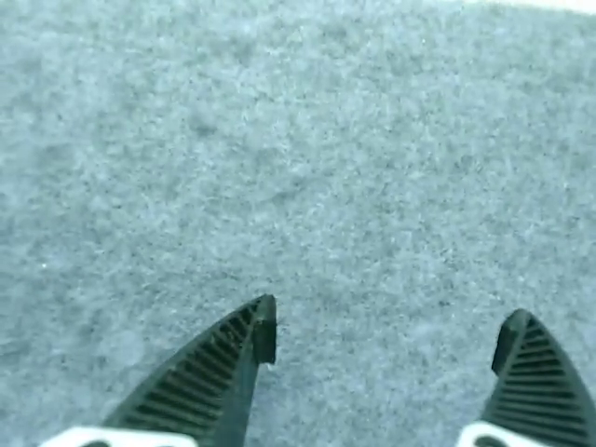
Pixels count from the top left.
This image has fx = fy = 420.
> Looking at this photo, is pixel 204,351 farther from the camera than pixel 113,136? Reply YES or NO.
NO.
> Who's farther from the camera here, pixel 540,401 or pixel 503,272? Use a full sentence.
Looking at pixel 540,401 and pixel 503,272, the one further back is pixel 503,272.
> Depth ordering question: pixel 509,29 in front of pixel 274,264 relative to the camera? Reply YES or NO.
NO.
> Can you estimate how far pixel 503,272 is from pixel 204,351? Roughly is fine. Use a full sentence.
The distance of pixel 204,351 from pixel 503,272 is about 4 in.
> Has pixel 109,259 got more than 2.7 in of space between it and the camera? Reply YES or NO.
YES.
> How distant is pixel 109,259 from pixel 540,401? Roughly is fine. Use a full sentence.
Going straight from pixel 540,401 to pixel 109,259 covers 5 in.
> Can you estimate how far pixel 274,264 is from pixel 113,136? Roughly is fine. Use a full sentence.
Pixel 274,264 lies at a distance from pixel 113,136 of about 3 in.
